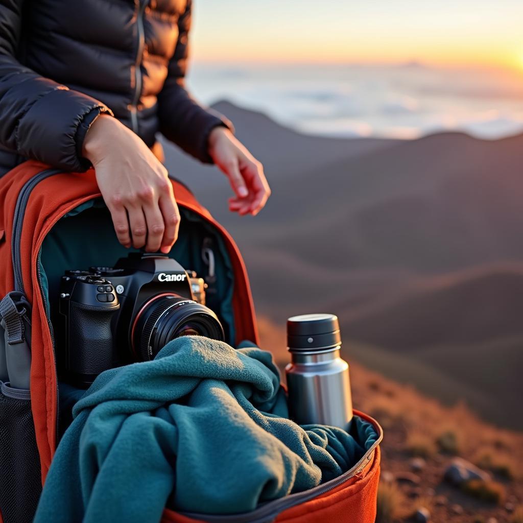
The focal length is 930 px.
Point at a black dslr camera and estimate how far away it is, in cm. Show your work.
Pixel: (127, 313)
Endpoints: (58, 339), (202, 287)
Apparent size = √((202 − 58)² + (339 − 287)²) = 153 px
Physical size ≈ 15.0 cm
Distance = focal length × physical size ÷ apparent size = 930 × 15.0 ÷ 153 = 91.2 cm
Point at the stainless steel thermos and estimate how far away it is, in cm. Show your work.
Pixel: (317, 372)
Endpoints: (309, 314), (327, 425)
Apparent size = √((327 − 309)² + (425 − 314)²) = 112 px
Physical size ≈ 11.1 cm
Distance = focal length × physical size ÷ apparent size = 930 × 11.1 ÷ 112 = 92.2 cm
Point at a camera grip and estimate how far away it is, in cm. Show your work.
Pixel: (90, 340)
Endpoints: (90, 306), (90, 375)
Apparent size = 375 − 306 = 69 px
Physical size ≈ 6.7 cm
Distance = focal length × physical size ÷ apparent size = 930 × 6.7 ÷ 69 = 90.3 cm
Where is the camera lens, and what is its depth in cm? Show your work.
Pixel: (171, 324)
Endpoints: (131, 333), (215, 314)
Apparent size = √((215 − 131)² + (333 − 314)²) = 86 px
Physical size ≈ 8.4 cm
Distance = focal length × physical size ÷ apparent size = 930 × 8.4 ÷ 86 = 90.8 cm
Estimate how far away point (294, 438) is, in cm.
81.4
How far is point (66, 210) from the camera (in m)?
0.888
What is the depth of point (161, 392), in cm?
80.2
